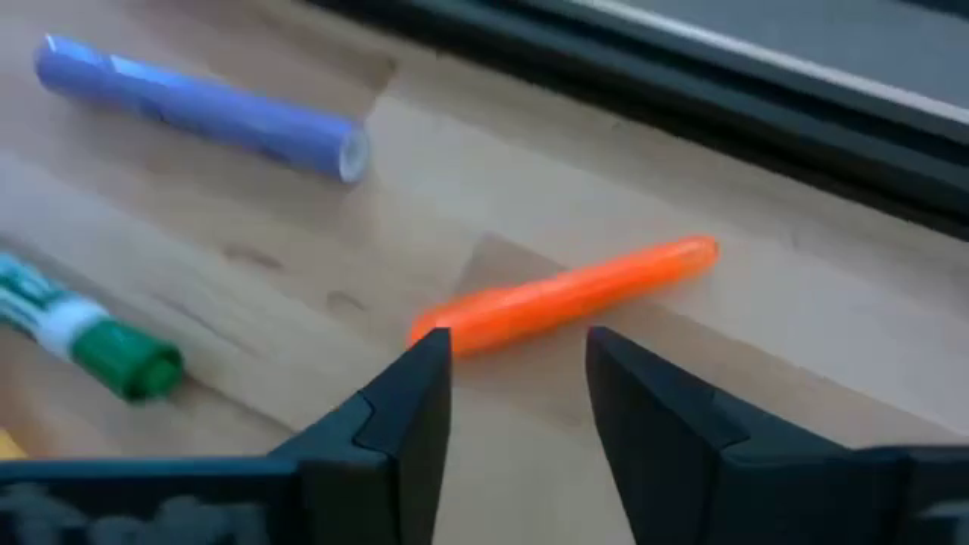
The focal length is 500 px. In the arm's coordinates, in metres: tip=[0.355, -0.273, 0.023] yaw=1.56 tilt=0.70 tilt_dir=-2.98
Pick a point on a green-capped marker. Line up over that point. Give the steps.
Green-capped marker: pixel (91, 336)
Spot straight below the gripper: (534, 370)
Gap right in the image: about -0.123 m
Gap up in the image: about 0.008 m
Image right, in the arm's axes = (cos(yaw), sin(yaw)) = (cos(1.56), sin(1.56)) = (0.011, 1.000)
Image up, in the arm's axes = (-sin(yaw), cos(yaw)) = (-1.000, 0.011)
Move = gap right * image right + gap up * image up = -0.123 * (0.011, 1.000) + 0.008 * (-1.000, 0.011) = (-0.009, -0.123) m
Target = tip + move = (0.355, -0.273) + (-0.009, -0.123) = (0.346, -0.396) m
Length of the move = sqrt((-0.009)^2 + (-0.123)^2) = 0.123 m
Lined up to begin with (within 0.02 m)? 0.123 >= 0.02, so no
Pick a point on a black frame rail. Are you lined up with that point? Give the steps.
Black frame rail: pixel (729, 91)
Spot straight below the gripper: (534, 370)
Gap right in the image: about 0.062 m
Gap up in the image: about 0.082 m
Image right, in the arm's axes = (cos(yaw), sin(yaw)) = (cos(1.56), sin(1.56)) = (0.011, 1.000)
Image up, in the arm's axes = (-sin(yaw), cos(yaw)) = (-1.000, 0.011)
Move = gap right * image right + gap up * image up = 0.062 * (0.011, 1.000) + 0.082 * (-1.000, 0.011) = (-0.081, 0.063) m
Target = tip + move = (0.355, -0.273) + (-0.081, 0.063) = (0.274, -0.210) m
Length of the move = sqrt((-0.081)^2 + 0.063^2) = 0.103 m
Lined up (within 0.02 m)? 0.103 >= 0.02, so no
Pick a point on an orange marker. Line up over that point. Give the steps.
Orange marker: pixel (568, 295)
Spot straight below the gripper: (534, 370)
Gap right in the image: about 0.011 m
Gap up in the image: about 0.020 m
Image right, in the arm's axes = (cos(yaw), sin(yaw)) = (cos(1.56), sin(1.56)) = (0.011, 1.000)
Image up, in the arm's axes = (-sin(yaw), cos(yaw)) = (-1.000, 0.011)
Move = gap right * image right + gap up * image up = 0.011 * (0.011, 1.000) + 0.020 * (-1.000, 0.011) = (-0.020, 0.011) m
Target = tip + move = (0.355, -0.273) + (-0.020, 0.011) = (0.335, -0.262) m
Length of the move = sqrt((-0.020)^2 + 0.011^2) = 0.023 m
Lined up to begin with (within 0.02 m)? 0.023 >= 0.02, so no
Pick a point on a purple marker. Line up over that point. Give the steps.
Purple marker: pixel (205, 111)
Spot straight below the gripper: (534, 370)
Gap right in the image: about -0.100 m
Gap up in the image: about 0.079 m
Image right, in the arm's axes = (cos(yaw), sin(yaw)) = (cos(1.56), sin(1.56)) = (0.011, 1.000)
Image up, in the arm's axes = (-sin(yaw), cos(yaw)) = (-1.000, 0.011)
Move = gap right * image right + gap up * image up = -0.100 * (0.011, 1.000) + 0.079 * (-1.000, 0.011) = (-0.080, -0.099) m
Target = tip + move = (0.355, -0.273) + (-0.080, -0.099) = (0.275, -0.372) m
Length of the move = sqrt((-0.080)^2 + (-0.099)^2) = 0.127 m
Lined up to begin with (within 0.02 m)? 0.127 >= 0.02, so no
